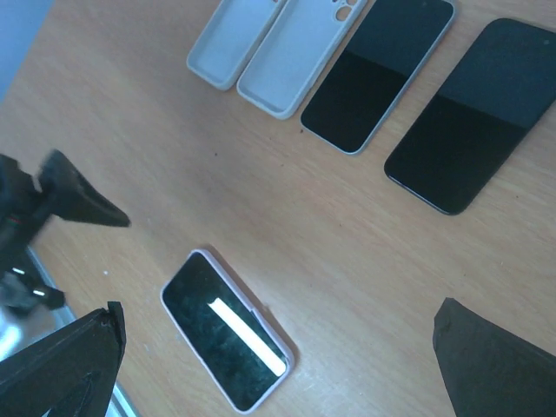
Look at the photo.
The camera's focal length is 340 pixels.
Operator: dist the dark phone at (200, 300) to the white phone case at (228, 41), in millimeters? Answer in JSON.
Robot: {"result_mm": 283}
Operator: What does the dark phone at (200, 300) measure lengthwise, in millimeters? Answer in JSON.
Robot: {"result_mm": 145}
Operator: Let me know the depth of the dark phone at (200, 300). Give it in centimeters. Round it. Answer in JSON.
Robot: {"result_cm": 34}
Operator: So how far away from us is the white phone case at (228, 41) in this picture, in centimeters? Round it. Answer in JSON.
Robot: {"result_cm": 38}
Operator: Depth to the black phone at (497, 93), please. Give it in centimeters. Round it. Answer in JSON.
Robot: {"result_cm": 25}
